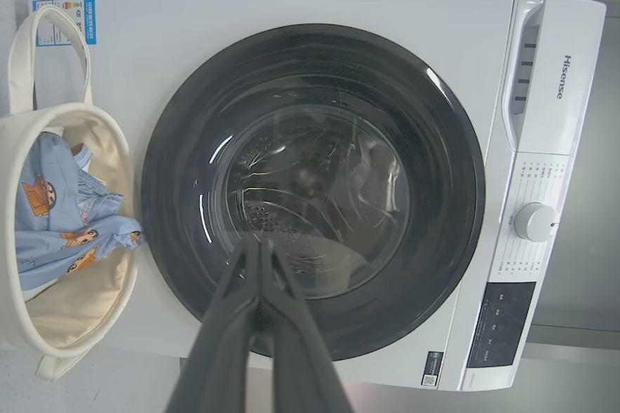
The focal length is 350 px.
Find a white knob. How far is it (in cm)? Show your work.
Position in the image: (534, 222)
Edge pixels: (528, 239), (539, 203)
Size in the image = sqrt((539 - 528)**2 + (239 - 203)**2) = 38 px
Physical size ~ 5.3 cm
Depth = focal length * physical size / size in the image = 350 * 5.3 / 38 = 48.8 cm
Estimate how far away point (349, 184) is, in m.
0.53
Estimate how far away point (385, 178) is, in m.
0.51
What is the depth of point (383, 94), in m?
0.46
